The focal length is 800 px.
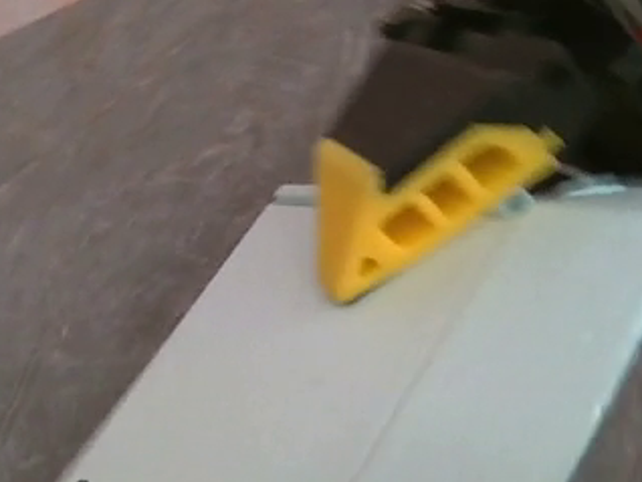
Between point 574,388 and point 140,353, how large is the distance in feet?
0.700

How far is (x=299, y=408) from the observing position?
181 millimetres

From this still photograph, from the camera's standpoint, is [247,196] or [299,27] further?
[299,27]

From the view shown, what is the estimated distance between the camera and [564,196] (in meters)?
0.194

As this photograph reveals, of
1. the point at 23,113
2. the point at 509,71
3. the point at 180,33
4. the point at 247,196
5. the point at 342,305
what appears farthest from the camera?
the point at 180,33

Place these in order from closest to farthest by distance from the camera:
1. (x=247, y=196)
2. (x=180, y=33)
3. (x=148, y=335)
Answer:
(x=148, y=335) < (x=247, y=196) < (x=180, y=33)

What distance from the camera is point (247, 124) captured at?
1.525 ft

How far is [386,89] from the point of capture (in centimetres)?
19.7

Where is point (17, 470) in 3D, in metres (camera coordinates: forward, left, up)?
(0.292, 0.114, -0.086)

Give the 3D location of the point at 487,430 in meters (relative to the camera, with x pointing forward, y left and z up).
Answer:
(0.163, -0.034, -0.039)

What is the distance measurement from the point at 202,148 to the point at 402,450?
1.011 ft

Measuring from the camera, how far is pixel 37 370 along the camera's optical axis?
0.328 meters

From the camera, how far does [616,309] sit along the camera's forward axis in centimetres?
17.3

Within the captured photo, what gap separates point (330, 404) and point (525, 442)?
0.043 metres

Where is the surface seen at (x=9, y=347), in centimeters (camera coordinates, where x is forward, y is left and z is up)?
(33.8, 13.5, -4.6)

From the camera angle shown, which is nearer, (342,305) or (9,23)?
(342,305)

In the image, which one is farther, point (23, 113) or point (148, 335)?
point (23, 113)

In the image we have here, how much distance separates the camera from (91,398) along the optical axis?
0.317 meters

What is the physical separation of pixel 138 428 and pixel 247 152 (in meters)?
0.267

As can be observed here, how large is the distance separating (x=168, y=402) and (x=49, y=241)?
219 millimetres

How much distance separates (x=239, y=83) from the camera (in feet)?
1.637

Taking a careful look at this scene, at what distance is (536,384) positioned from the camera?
16.7 cm

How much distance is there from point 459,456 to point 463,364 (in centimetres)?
2.1
